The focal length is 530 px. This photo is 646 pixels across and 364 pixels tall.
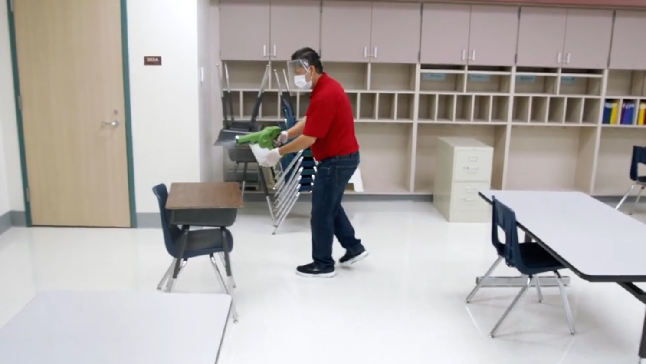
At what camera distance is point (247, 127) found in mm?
5439

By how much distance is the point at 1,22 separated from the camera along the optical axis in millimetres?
4540

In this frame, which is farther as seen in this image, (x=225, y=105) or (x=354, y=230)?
(x=225, y=105)

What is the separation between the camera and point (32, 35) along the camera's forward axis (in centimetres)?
458

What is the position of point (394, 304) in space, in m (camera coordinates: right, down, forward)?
(0.48, 0.83, 3.61)

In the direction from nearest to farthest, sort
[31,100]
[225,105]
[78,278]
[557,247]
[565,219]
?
[557,247]
[565,219]
[78,278]
[31,100]
[225,105]

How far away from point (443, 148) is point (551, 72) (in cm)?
162

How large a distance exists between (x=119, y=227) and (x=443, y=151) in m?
3.38

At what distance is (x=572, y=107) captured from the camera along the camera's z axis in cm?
631

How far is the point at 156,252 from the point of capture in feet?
14.5

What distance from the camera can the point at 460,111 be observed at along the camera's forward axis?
20.8 ft

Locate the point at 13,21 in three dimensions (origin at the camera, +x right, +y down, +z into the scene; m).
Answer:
(-2.72, -1.41, 4.55)

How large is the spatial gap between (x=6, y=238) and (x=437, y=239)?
3.91 meters

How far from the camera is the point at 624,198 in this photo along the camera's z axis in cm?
568

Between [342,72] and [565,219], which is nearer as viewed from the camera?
[565,219]

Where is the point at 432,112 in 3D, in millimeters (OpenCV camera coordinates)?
(1290, -824, 6221)

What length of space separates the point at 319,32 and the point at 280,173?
163 centimetres

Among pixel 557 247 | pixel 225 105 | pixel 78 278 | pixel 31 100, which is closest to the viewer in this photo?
pixel 557 247

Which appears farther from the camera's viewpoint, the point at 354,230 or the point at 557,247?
the point at 354,230

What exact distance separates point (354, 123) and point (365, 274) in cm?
244

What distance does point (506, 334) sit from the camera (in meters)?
3.26

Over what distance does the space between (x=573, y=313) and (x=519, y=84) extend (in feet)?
11.2

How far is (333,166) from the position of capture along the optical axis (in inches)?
148
